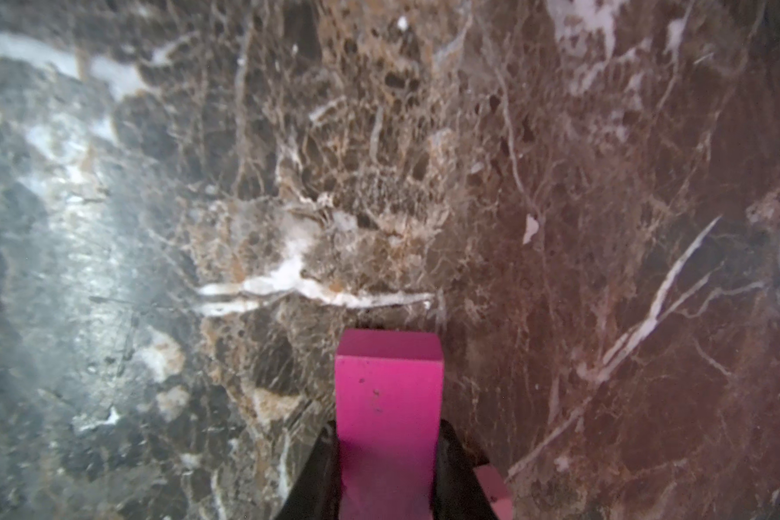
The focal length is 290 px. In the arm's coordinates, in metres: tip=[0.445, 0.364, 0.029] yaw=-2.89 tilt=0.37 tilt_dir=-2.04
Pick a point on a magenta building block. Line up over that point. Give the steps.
Magenta building block: at (389, 396)
Where the gripper would land: (384, 434)
Offset right in the image ≈ -0.001 m
Offset up in the image ≈ 0.019 m
Image right, in the arm's axes = (cos(yaw), sin(yaw)) = (cos(-2.89), sin(-2.89)) = (-0.969, -0.249)
Image up, in the arm's axes = (-sin(yaw), cos(yaw)) = (0.249, -0.969)
Move = offset right * image right + offset up * image up = -0.001 * (-0.969, -0.249) + 0.019 * (0.249, -0.969) = (0.006, -0.018) m
New position = tip + move = (0.445, 0.364) + (0.006, -0.018) = (0.451, 0.346) m
Length of the move = sqrt(0.006^2 + (-0.018)^2) = 0.019 m
Lined up to begin with (within 0.02 m)? 0.019 < 0.02, so yes
